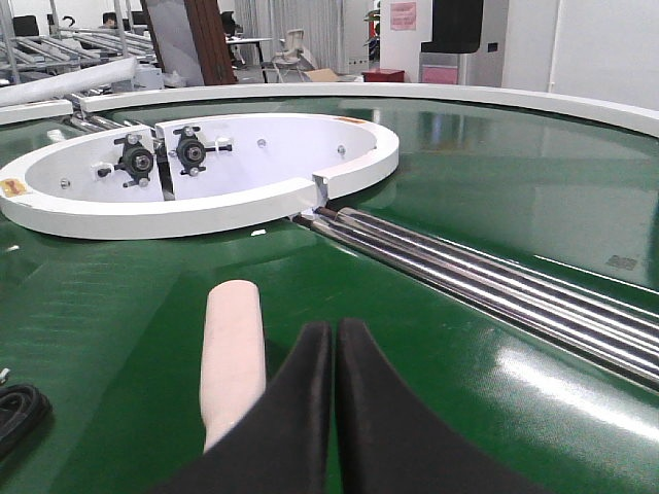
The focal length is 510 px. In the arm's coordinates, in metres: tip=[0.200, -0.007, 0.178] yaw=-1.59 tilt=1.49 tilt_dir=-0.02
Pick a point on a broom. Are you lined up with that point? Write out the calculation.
Broom: at (232, 349)
Where the gripper would land if lowered vertically: below the picture
Gap right in the picture ≈ -0.061 m
Gap up in the picture ≈ 0.151 m
Picture right, in the arm's axes = (cos(yaw), sin(yaw)) = (cos(-1.59), sin(-1.59)) = (-0.019, -1.000)
Picture up, in the arm's axes = (-sin(yaw), cos(yaw)) = (1.000, -0.019)
Move = gap right × picture right + gap up × picture up = -0.061 × (-0.019, -1.000) + 0.151 × (1.000, -0.019) = (0.152, 0.058) m
Target = tip + move = (0.200, -0.007) + (0.152, 0.058) = (0.352, 0.051) m
Length of the move = √(0.152² + 0.058²) = 0.163 m
Lined up (within 0.02 m)? 0.163 ≥ 0.02, so no
